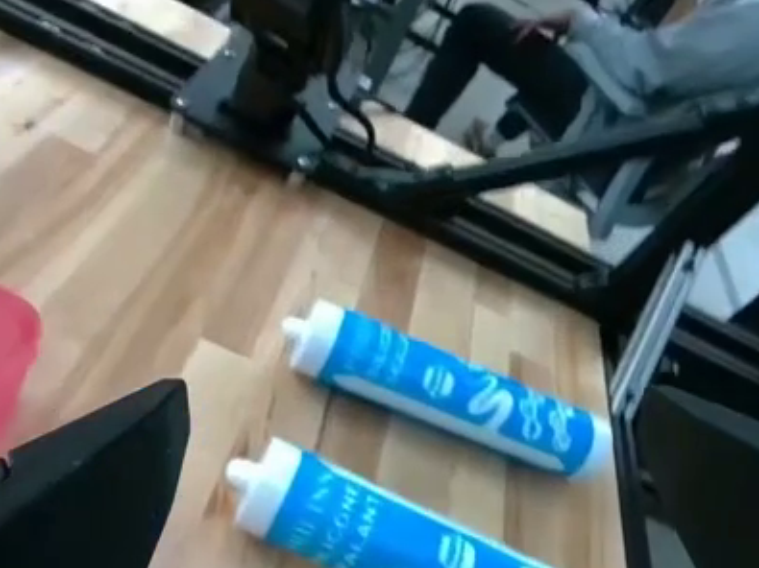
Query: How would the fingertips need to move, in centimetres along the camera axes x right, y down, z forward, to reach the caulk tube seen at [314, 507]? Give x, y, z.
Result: [-3.8, 7.7, 18.9]
